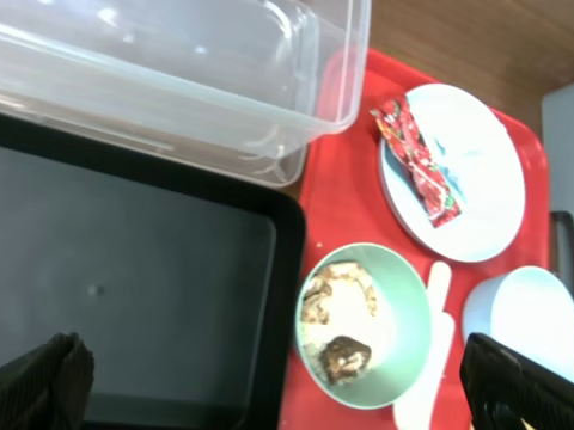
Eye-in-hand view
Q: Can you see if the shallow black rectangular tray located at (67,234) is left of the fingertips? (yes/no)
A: Yes
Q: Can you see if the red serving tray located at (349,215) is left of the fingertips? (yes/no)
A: No
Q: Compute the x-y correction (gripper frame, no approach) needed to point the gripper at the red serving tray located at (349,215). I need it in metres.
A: 0.066 metres right, then 0.082 metres down
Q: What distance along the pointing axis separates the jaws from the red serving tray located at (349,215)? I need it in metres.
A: Around 0.246 metres
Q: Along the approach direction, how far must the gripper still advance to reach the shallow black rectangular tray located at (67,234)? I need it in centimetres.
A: Around 16.2 centimetres
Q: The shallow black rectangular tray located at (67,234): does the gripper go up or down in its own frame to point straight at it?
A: Down
